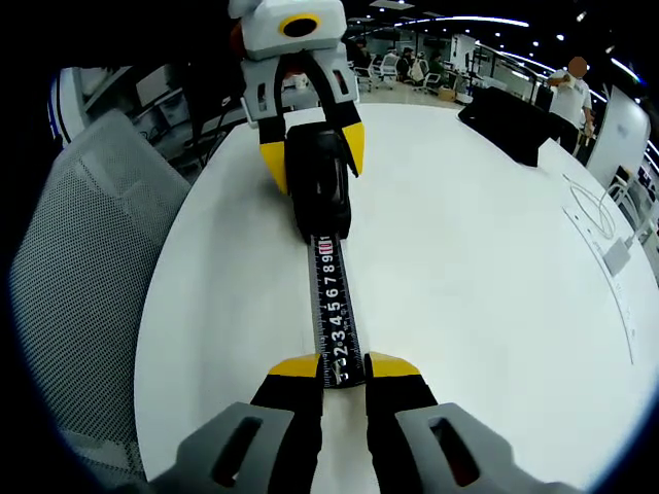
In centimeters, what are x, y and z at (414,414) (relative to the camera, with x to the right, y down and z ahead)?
(2.4, 5.2, 5.3)

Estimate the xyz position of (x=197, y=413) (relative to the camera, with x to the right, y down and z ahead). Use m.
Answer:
(-0.101, 0.115, 0.099)

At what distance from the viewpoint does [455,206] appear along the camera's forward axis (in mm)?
209

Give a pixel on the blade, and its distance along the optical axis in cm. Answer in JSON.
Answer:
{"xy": [332, 293], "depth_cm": 14.6}

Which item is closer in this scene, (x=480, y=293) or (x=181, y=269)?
(x=480, y=293)

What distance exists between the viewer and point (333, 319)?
0.441 feet

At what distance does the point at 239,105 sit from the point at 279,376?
1.142 m

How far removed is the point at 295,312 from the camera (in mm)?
149

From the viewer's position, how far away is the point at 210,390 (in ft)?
0.367

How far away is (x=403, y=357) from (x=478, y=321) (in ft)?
0.214

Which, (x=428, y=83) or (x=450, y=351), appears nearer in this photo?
(x=450, y=351)

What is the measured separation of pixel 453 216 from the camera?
19.9 centimetres

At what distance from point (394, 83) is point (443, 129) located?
16.456 ft

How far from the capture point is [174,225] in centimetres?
22.1

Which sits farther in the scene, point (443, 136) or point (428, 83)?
point (428, 83)

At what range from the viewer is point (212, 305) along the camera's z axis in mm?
154

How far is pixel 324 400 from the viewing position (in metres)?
0.111

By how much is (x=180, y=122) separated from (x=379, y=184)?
1366 mm
